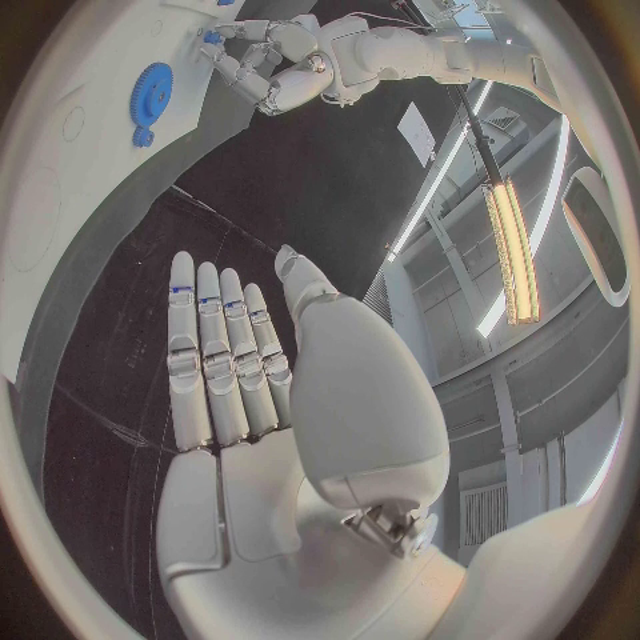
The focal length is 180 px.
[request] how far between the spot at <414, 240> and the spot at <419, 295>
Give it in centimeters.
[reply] 85 cm
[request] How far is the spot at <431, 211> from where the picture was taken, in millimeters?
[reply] 2342 mm
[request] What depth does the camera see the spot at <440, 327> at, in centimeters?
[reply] 243 cm
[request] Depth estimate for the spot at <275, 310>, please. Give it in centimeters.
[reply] 82 cm
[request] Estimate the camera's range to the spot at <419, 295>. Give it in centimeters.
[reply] 293 cm
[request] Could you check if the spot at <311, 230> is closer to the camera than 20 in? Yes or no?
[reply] no
